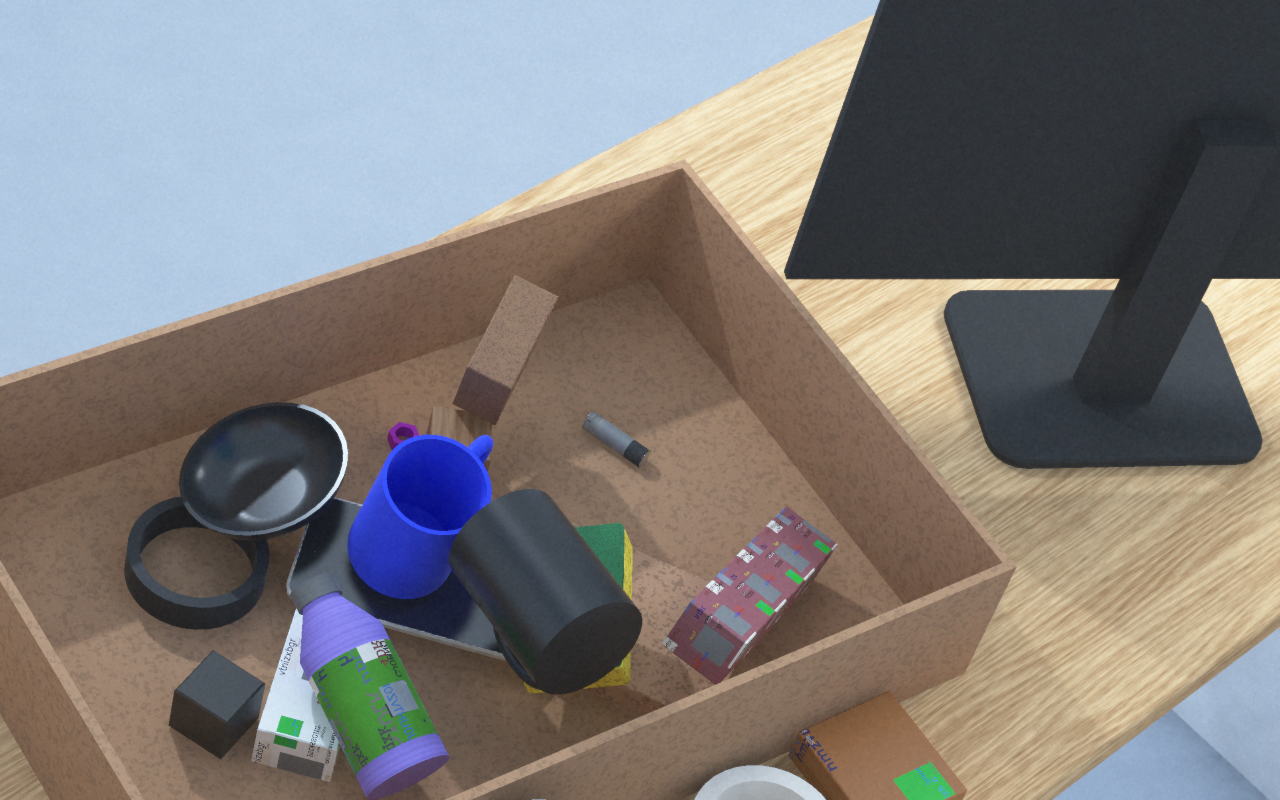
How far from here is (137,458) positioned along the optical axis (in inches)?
81.08

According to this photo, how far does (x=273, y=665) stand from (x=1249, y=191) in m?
0.743

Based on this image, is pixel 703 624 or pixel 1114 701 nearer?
pixel 703 624

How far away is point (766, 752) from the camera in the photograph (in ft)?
6.550

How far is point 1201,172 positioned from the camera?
2.091m

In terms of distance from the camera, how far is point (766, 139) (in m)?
2.400

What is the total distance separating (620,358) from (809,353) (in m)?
0.161

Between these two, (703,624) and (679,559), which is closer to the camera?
(703,624)

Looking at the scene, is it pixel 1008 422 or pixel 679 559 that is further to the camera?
pixel 1008 422

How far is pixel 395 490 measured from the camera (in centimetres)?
199.7

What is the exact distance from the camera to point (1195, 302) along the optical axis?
2201 mm

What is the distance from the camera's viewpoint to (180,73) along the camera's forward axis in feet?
10.749

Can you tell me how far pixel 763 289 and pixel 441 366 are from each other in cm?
23.5

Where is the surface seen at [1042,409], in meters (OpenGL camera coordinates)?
(0.296, -0.007, -2.256)

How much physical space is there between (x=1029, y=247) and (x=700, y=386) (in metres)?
0.256

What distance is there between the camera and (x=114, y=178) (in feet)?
10.354

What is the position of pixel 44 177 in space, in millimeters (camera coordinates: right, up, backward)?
(-610, 228, -3137)

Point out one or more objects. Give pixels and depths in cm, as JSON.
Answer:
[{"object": "battery", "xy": [616, 439], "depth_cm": 214.3}]
